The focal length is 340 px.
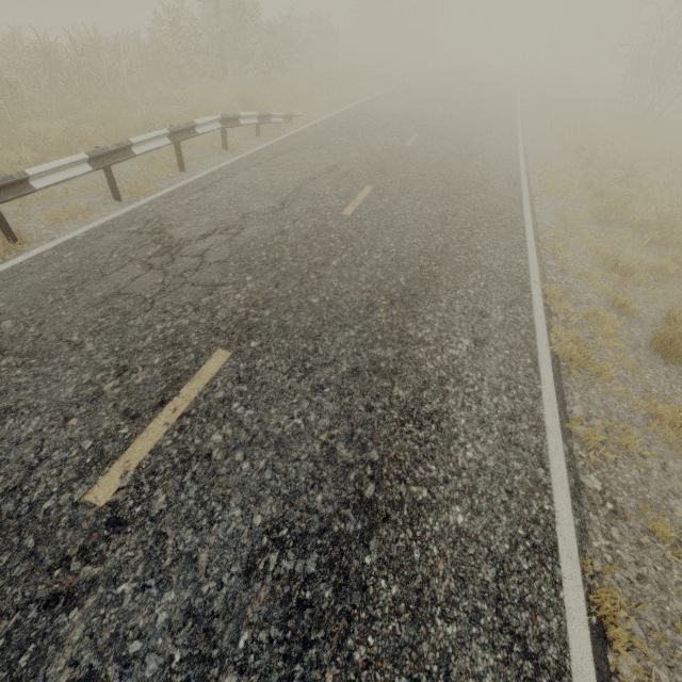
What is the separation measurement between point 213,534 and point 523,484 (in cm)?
271

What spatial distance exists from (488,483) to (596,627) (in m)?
1.14

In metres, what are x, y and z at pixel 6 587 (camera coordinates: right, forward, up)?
(-2.14, 2.18, -1.58)

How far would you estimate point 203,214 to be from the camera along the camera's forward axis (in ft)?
20.3

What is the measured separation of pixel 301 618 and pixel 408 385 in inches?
89.8

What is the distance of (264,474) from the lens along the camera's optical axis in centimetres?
288

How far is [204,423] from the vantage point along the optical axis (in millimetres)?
3154

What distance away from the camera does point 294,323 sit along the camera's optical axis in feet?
14.0

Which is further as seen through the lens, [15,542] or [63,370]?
[63,370]

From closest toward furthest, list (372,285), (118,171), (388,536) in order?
(388,536) → (372,285) → (118,171)

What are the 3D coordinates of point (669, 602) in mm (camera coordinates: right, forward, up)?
(2655, 2754, -2113)

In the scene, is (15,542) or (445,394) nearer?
(15,542)

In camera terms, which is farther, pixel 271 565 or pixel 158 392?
pixel 158 392

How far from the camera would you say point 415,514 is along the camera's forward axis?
282 cm

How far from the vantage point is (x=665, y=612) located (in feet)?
8.87

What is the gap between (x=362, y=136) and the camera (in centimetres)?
1105

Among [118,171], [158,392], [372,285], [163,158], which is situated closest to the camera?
[158,392]

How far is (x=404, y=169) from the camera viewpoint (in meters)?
9.02

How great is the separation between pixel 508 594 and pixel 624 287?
6248 mm

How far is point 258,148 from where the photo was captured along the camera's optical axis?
31.1 feet

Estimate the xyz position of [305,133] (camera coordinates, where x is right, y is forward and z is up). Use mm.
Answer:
(-1145, 10938, 6648)

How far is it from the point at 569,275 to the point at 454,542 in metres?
5.80

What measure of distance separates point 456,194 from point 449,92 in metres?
16.9
